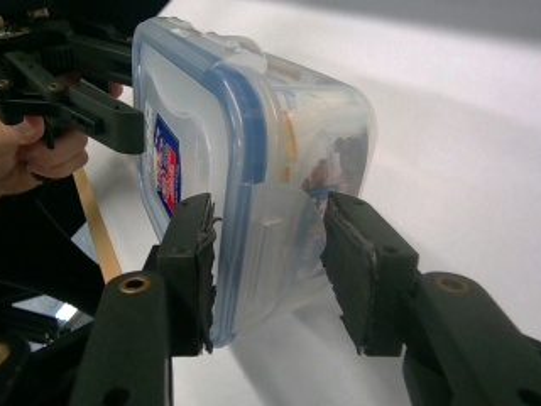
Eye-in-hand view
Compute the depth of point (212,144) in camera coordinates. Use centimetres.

Looks like 11.2 cm.

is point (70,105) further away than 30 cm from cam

No.

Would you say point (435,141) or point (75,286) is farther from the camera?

Point (75,286) is further.

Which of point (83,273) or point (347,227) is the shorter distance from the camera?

Point (347,227).

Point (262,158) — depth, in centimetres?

Approximately 9.1 cm.

